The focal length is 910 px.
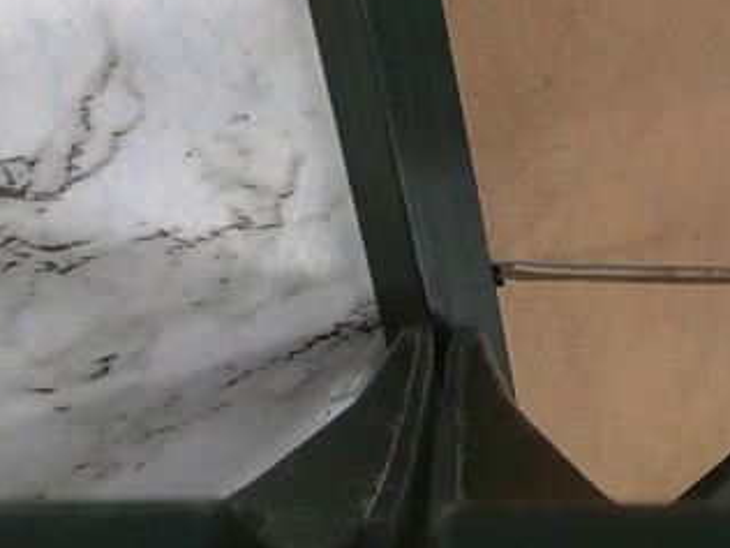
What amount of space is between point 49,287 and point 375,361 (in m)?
0.056

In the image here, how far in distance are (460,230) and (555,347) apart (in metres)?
0.037

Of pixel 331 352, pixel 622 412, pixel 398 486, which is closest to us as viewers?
pixel 398 486

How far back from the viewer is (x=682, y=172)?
186 mm

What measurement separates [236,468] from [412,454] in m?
0.062

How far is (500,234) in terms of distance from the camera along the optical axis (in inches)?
6.35

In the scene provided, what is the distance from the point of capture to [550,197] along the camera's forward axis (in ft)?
0.547

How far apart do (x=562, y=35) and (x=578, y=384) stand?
6.8cm

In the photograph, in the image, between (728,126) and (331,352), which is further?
(728,126)

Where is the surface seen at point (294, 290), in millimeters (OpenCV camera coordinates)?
(-11, 3, 150)

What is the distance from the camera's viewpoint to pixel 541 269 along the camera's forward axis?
166 mm

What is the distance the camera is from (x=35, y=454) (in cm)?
13.1

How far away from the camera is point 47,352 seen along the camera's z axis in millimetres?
130

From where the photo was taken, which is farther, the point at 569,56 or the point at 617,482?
the point at 617,482

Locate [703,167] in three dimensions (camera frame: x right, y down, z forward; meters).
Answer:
(0.074, -0.023, 0.190)

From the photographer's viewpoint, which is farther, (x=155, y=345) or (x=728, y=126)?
(x=728, y=126)

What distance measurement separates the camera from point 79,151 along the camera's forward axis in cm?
12.8

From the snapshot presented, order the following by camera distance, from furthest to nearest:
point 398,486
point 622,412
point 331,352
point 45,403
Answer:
point 622,412 → point 331,352 → point 45,403 → point 398,486

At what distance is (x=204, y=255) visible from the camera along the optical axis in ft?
0.459

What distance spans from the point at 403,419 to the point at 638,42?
106mm

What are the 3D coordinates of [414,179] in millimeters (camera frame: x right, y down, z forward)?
(8, -15, 143)

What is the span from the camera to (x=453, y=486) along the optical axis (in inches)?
3.32
